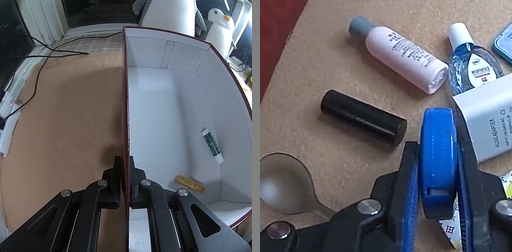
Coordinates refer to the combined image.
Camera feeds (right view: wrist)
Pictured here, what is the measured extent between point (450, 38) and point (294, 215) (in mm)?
150

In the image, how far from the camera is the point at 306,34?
214mm

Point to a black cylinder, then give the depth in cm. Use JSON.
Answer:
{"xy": [362, 118], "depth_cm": 16.9}

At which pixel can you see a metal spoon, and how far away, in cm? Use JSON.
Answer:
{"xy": [283, 185], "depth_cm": 17.3}

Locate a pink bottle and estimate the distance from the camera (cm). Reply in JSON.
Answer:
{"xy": [398, 60], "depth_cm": 17.1}

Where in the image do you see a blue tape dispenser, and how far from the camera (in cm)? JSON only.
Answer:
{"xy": [437, 154], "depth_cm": 11.1}

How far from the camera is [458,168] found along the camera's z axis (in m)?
0.11

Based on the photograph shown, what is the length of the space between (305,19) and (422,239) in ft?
0.59

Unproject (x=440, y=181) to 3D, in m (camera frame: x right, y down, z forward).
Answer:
(0.020, 0.021, 0.108)

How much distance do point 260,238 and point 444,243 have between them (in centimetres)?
10.8

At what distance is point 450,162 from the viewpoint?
10.9 centimetres

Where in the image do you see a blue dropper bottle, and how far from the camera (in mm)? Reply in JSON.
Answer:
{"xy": [472, 65], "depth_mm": 160}

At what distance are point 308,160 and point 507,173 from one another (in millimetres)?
121

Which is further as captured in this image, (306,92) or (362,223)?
(306,92)

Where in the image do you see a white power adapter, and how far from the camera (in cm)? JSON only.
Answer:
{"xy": [503, 113], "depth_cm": 13.4}

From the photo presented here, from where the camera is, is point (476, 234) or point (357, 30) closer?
point (476, 234)

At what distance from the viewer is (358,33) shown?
187 millimetres

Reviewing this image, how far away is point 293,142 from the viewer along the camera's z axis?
0.19 metres

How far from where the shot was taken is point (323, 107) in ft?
0.58

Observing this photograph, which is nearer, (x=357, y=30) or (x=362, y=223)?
(x=362, y=223)

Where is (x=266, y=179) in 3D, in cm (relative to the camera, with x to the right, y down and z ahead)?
(-7.5, 3.5, 17.3)

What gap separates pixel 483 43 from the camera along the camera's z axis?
0.589 feet

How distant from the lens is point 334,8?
8.51 inches
